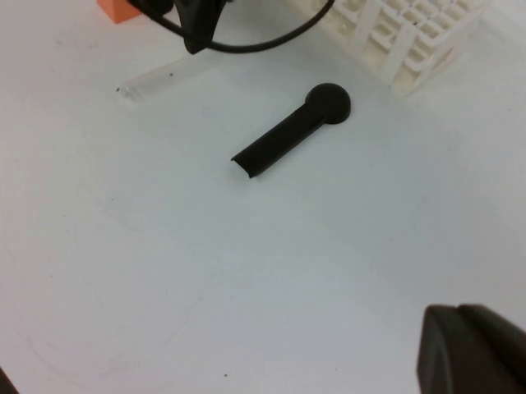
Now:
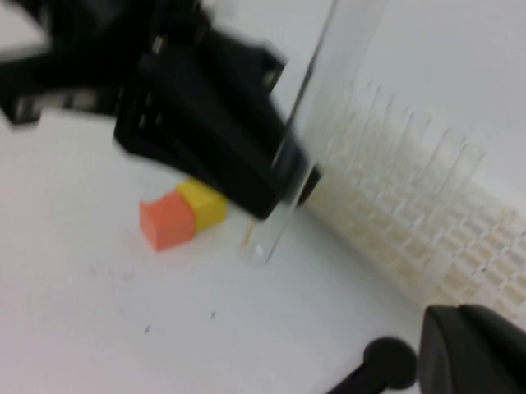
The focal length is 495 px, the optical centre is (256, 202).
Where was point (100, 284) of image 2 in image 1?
[69, 53]
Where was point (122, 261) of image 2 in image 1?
[85, 33]
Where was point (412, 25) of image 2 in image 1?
out of view
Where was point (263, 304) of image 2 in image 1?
[218, 65]
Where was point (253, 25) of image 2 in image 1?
out of view
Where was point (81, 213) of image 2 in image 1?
out of view
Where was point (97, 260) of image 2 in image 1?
[62, 33]
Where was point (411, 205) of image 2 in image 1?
out of view
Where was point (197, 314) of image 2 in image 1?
[160, 74]
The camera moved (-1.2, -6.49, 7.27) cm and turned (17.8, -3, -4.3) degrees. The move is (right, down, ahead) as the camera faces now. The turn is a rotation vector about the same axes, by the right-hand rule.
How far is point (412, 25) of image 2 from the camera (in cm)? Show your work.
In image 1: out of view, so can't triangulate
Depth: about 55.5 cm
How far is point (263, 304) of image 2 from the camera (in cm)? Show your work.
In image 1: (218, 65)
Lens distortion: small
Corrected for the turn = (218, 65) rotated by (-17.8, 3, 4.3) degrees = (249, 221)
Parallax in y = 221 - 304 = -83 px
Pixels from centre = 221 - 202 = 19 px
Depth = (focal length * move down - pixels from centre * move ahead) / parallax = (495 * (-6.49) - 19 * 7.27) / (-83) = (-3212.55 - 138.13) / (-83) = -3350.68 / (-83) = 40.4 cm
